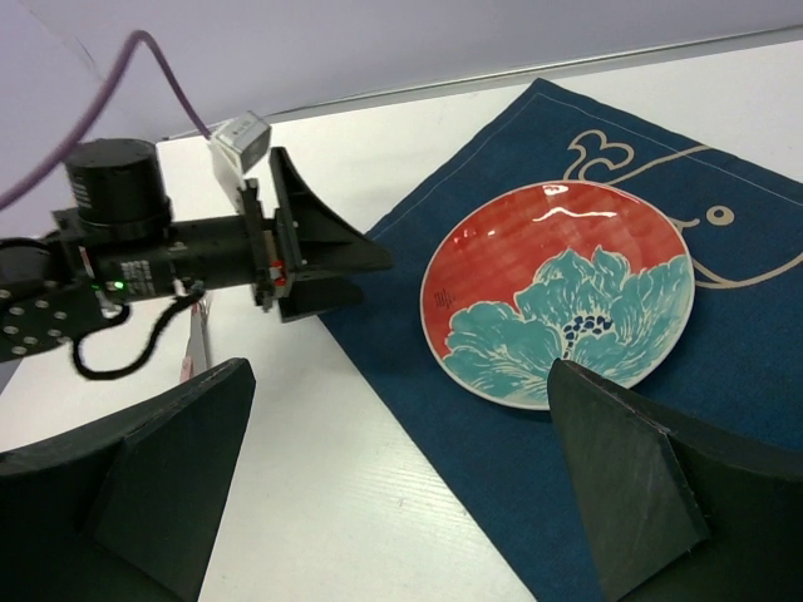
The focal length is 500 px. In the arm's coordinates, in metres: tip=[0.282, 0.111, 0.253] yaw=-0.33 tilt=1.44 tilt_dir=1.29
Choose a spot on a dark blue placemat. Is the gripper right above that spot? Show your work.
Dark blue placemat: at (732, 373)
Spot straight below the gripper: (540, 510)
Offset right in the picture ≈ 0.143 m
Offset up in the picture ≈ 0.079 m
Picture right, in the arm's axes = (cos(yaw), sin(yaw)) = (cos(-0.33), sin(-0.33)) = (0.946, -0.324)
Picture up, in the arm's axes = (-sin(yaw), cos(yaw)) = (0.324, 0.946)
Move = offset right · picture right + offset up · picture up = 0.143 · (0.946, -0.324) + 0.079 · (0.324, 0.946) = (0.161, 0.028) m
Target = tip + move = (0.282, 0.111) + (0.161, 0.028) = (0.443, 0.139) m
Distance to move = √(0.161² + 0.028²) = 0.163 m
Lined up (within 0.02 m)? 0.163 ≥ 0.02, so no
